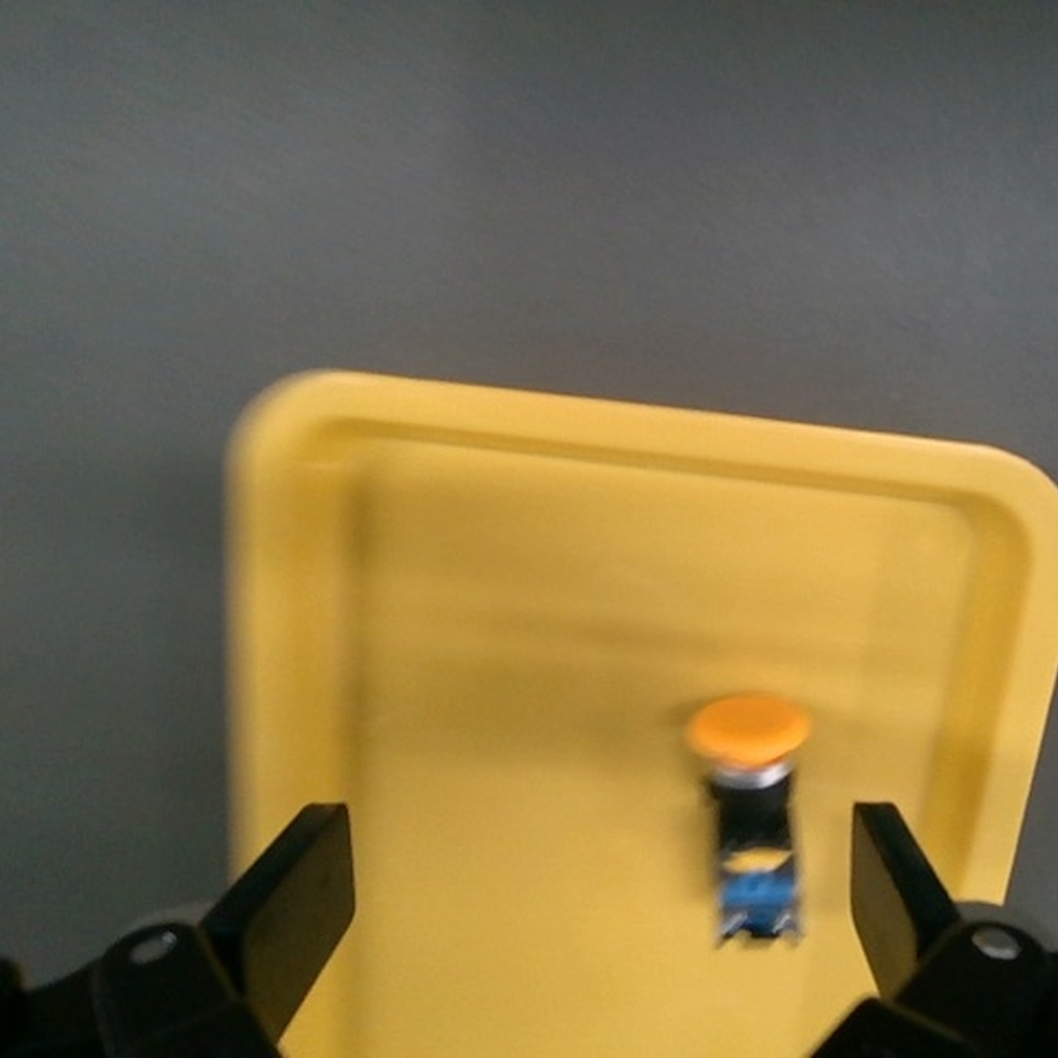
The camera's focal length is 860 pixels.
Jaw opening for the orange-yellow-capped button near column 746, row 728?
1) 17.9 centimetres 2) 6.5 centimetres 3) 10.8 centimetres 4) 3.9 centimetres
4
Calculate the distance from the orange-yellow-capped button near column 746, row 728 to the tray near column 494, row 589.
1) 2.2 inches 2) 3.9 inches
2
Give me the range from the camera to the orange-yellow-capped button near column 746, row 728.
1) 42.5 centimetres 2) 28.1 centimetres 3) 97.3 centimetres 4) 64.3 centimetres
2
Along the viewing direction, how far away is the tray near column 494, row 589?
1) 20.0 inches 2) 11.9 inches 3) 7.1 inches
2
